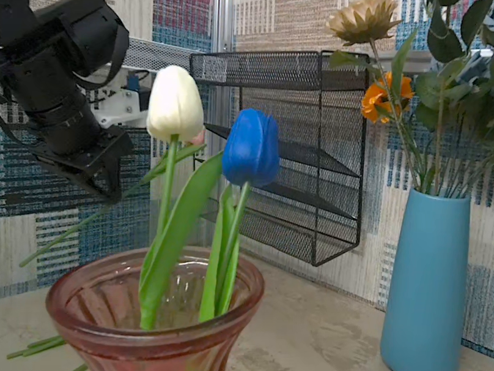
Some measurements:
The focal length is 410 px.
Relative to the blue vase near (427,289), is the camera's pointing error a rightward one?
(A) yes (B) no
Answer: B
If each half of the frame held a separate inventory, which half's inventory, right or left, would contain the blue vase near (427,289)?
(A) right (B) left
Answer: A
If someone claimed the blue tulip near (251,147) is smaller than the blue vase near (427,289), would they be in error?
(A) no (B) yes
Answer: A
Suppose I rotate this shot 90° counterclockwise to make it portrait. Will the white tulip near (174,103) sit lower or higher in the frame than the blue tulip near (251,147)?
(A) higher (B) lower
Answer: B
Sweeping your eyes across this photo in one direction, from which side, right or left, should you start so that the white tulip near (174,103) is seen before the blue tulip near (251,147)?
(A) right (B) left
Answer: B
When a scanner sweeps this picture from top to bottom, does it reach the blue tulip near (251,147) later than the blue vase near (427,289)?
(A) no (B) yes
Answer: A
